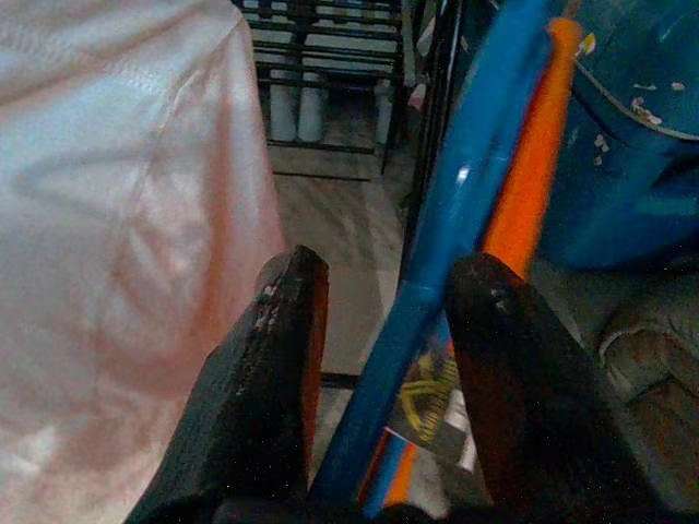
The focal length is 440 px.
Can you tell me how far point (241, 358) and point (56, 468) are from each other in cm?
27.7

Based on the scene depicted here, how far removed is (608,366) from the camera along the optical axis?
1.519 ft

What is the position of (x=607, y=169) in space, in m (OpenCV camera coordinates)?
(0.248, -0.084, 0.420)

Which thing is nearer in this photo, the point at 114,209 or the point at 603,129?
the point at 114,209

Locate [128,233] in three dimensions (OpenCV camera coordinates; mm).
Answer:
(-110, -12, 218)

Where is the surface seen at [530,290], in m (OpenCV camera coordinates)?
(0.032, 0.006, 0.079)

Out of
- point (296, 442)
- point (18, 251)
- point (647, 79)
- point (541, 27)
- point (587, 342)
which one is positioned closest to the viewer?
point (296, 442)

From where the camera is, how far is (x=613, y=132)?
1.336 feet

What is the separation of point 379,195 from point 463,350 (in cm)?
108.1

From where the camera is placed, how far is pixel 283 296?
0.075m

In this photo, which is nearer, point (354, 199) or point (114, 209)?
point (114, 209)

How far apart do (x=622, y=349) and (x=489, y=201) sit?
16.87 inches

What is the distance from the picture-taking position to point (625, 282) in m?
0.482

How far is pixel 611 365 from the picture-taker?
18.11 inches

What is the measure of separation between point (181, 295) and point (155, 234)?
0.049 metres

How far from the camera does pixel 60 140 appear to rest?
0.178 meters

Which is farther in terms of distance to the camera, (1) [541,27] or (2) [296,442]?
(1) [541,27]

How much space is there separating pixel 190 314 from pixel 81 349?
6.4cm

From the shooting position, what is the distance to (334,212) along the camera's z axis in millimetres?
1111

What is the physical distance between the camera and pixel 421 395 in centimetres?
10.3

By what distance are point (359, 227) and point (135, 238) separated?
0.858 meters

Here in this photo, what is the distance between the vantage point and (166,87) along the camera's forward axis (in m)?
0.201

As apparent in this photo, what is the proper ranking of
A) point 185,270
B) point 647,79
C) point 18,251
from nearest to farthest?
point 18,251
point 185,270
point 647,79
